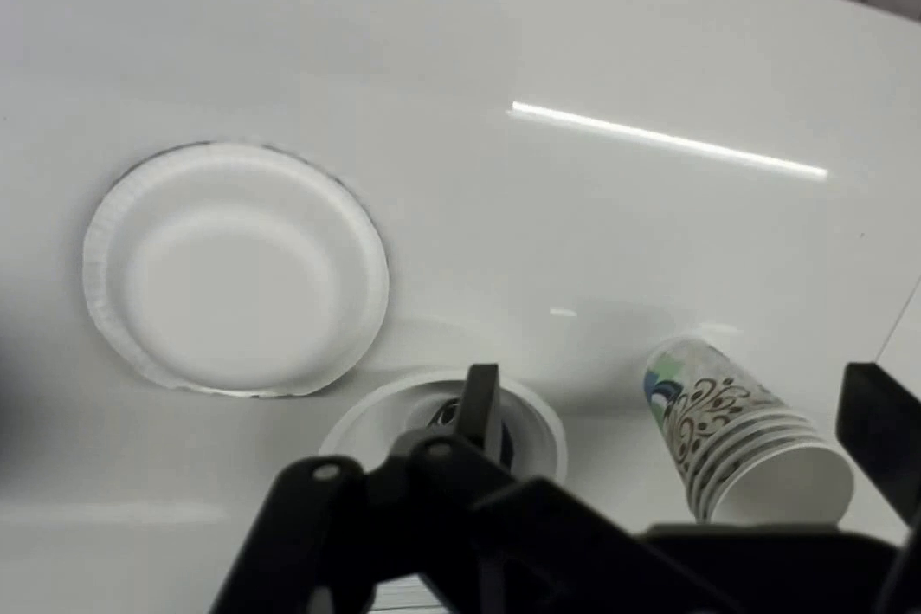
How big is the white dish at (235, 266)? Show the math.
Real size ≈ 13.7 cm
Edges: (227, 394), (244, 144)
Size in the image = √((244 - 227)² + (394 - 144)²) = 251 px
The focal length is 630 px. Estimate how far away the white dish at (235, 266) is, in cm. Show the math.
Depth = focal length · real size / size in the image = 630 · 13.7 / 251 = 34.4 cm
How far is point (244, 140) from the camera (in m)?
0.325
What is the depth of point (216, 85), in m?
0.311
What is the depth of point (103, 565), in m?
0.416
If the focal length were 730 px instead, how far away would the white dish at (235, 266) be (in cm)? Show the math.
Depth = focal length · real size / size in the image = 730 · 13.7 / 251 = 39.8 cm
